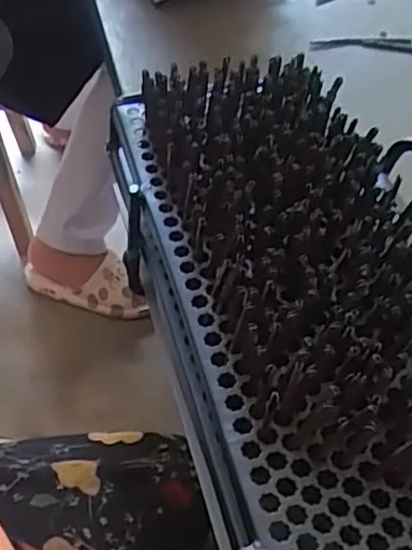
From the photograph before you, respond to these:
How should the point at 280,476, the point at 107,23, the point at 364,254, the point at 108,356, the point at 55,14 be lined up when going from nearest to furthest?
1. the point at 280,476
2. the point at 364,254
3. the point at 107,23
4. the point at 55,14
5. the point at 108,356

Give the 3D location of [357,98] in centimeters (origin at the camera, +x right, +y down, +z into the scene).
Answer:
(13.3, -15.7, 62.1)

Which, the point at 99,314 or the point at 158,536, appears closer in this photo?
the point at 158,536

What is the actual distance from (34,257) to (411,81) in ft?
2.135

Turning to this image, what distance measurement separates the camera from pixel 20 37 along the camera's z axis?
2.925 ft

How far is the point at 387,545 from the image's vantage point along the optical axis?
10.10 inches

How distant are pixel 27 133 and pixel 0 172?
0.261 m

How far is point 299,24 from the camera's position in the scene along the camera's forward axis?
0.669m

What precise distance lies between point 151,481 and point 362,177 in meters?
0.224

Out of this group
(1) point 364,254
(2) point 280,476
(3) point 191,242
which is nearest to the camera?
(2) point 280,476

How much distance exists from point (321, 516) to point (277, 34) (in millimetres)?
522

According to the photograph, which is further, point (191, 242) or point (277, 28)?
point (277, 28)

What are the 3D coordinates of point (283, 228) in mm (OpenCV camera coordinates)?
(36, -22, 326)

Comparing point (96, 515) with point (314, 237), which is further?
point (96, 515)

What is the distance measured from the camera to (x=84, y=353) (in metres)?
0.996

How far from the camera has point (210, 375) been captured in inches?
11.94

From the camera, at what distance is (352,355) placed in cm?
28.1

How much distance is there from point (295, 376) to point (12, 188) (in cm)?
79.5

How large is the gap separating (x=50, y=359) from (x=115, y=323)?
0.396 feet

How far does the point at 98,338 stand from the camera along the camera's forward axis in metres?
1.019

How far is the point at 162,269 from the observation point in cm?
39.1

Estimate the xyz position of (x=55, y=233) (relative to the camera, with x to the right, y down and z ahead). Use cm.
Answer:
(-24.5, -6.6, 103.1)

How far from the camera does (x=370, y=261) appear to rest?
0.318 meters
